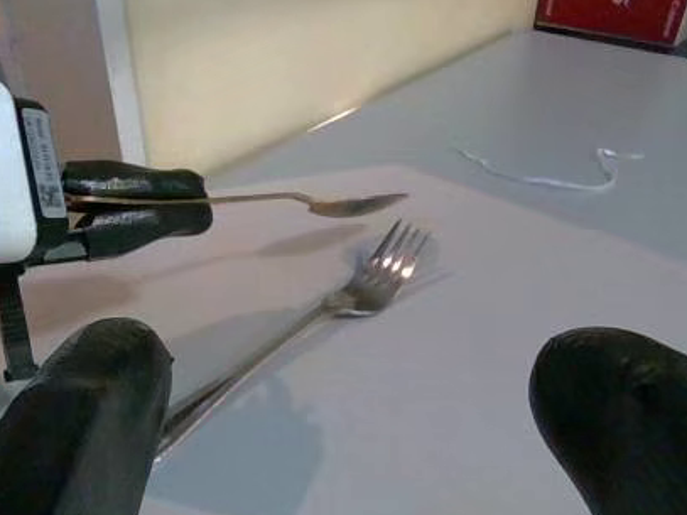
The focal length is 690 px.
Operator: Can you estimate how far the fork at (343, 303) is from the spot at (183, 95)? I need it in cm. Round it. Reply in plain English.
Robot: ~18 centimetres
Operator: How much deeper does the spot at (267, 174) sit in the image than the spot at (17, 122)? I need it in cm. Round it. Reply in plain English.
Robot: Roughly 27 centimetres farther from the camera.
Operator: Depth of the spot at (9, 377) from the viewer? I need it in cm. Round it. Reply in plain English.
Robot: Around 23 centimetres.
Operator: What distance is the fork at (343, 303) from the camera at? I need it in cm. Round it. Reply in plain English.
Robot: Looks like 32 centimetres.
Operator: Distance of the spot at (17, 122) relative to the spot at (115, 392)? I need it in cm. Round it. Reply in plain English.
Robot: Approximately 11 centimetres.
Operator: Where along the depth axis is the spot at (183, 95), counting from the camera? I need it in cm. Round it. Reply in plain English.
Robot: 41 centimetres or so.
